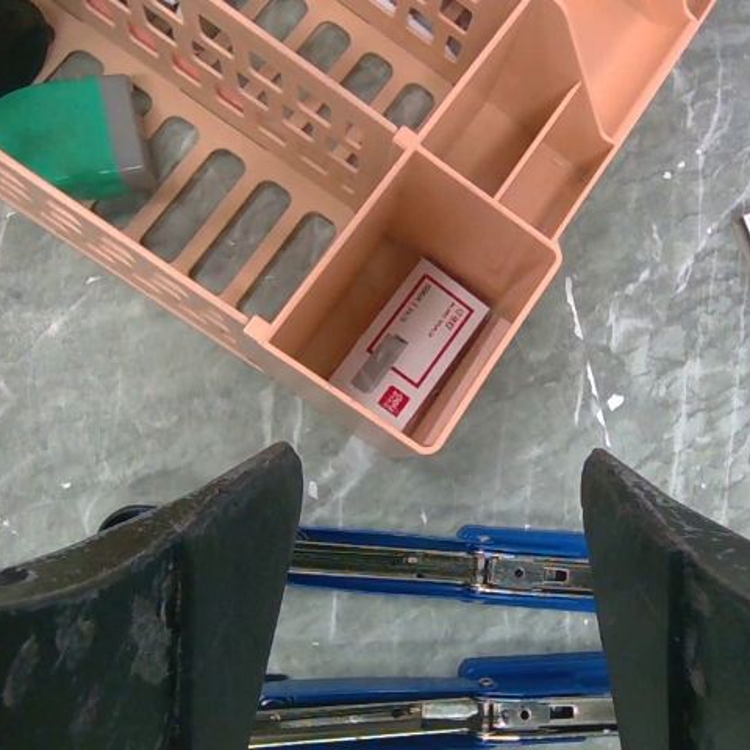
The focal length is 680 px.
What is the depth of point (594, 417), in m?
0.319
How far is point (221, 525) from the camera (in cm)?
10.0
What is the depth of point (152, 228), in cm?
28.4
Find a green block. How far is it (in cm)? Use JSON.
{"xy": [66, 128], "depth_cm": 25.7}
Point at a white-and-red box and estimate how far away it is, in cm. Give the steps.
Pixel: (411, 344)
Edge pixels: (376, 318), (447, 371)
Apparent span = √((447 - 376)² + (371 - 318)²) = 89 px
Physical span ≈ 3.8 cm
Distance from the camera = focal length · physical span / apparent span = 680 · 3.8 / 89 = 29.0 cm
